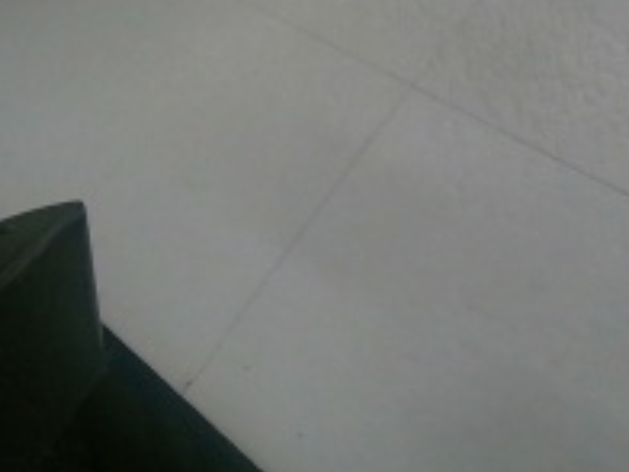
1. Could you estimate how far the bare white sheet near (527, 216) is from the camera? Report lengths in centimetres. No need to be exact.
18 centimetres
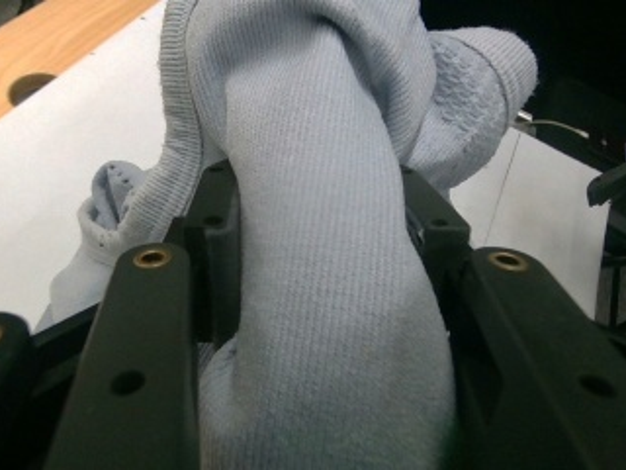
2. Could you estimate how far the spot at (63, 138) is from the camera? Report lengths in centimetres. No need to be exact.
32 centimetres
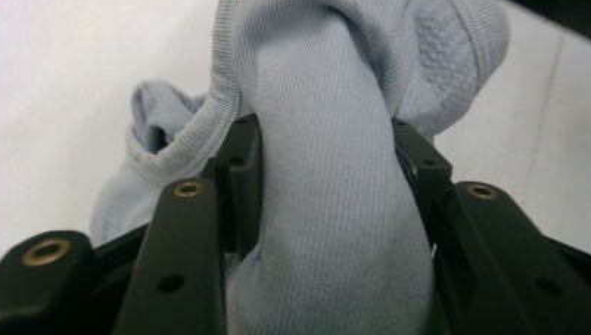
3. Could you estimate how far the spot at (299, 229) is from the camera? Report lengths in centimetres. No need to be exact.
8 centimetres
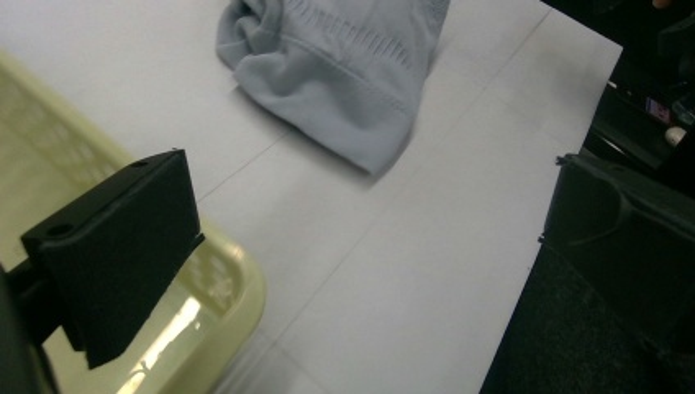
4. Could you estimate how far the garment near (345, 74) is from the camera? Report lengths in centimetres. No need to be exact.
25 centimetres
